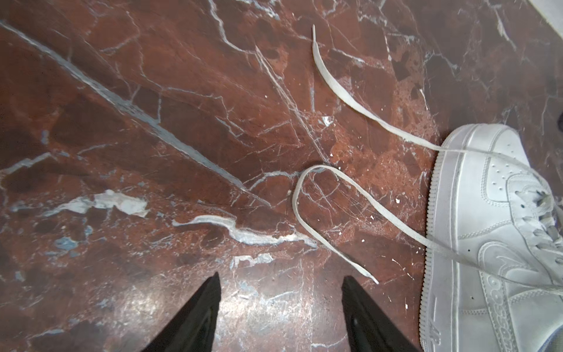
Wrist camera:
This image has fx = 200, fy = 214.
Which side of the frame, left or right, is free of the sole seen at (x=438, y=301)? left
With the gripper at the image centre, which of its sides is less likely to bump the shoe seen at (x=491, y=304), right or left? left
